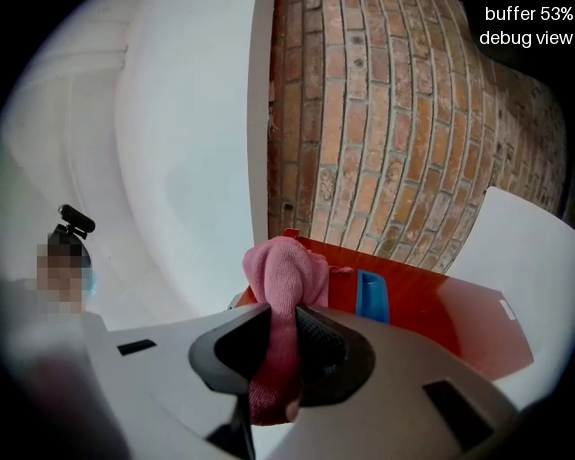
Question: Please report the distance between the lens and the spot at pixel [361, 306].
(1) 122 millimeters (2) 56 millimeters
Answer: 1

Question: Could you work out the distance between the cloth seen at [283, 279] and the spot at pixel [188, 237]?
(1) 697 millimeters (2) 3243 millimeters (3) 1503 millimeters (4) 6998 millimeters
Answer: 1

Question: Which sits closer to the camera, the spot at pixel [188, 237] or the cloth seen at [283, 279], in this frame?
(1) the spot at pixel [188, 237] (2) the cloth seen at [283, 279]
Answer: 2

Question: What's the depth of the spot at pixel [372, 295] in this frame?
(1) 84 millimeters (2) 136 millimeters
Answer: 2

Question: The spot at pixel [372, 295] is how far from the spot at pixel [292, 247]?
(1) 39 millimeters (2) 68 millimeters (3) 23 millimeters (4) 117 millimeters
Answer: 4

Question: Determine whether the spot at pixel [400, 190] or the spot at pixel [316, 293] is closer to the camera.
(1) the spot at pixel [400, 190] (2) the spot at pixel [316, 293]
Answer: 2

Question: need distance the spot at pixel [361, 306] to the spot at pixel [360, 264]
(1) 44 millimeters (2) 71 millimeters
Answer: 2

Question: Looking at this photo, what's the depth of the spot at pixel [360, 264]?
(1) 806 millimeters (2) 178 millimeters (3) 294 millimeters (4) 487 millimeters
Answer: 2

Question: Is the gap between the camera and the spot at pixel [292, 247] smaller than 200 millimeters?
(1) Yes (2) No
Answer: 1

